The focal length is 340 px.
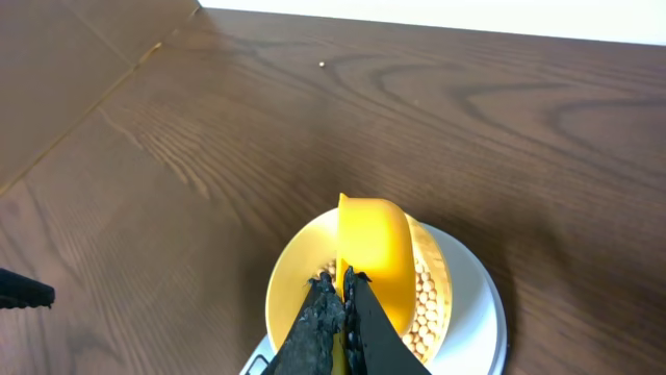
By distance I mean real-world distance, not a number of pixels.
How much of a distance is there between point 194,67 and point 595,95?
2.047 ft

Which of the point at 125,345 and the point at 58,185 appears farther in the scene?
the point at 58,185

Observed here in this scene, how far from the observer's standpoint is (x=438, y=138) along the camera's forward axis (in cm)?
34.3

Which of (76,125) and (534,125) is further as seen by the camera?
(76,125)

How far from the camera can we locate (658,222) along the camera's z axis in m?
0.235

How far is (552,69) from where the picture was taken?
0.336m

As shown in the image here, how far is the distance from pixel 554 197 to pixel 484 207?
5.3cm

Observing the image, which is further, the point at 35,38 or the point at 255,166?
the point at 35,38

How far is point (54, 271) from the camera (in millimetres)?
469

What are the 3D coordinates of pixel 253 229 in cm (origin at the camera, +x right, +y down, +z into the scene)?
(-8.4, 4.8, 37.1)

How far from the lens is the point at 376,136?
37.6 cm

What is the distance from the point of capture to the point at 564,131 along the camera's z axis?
296 mm

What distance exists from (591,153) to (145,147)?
59.1 cm

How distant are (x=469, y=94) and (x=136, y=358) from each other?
0.440 m

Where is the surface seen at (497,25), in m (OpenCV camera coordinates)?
(0.194, -0.184, 0.386)

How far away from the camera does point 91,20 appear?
67.0 centimetres

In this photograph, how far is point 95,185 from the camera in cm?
54.9
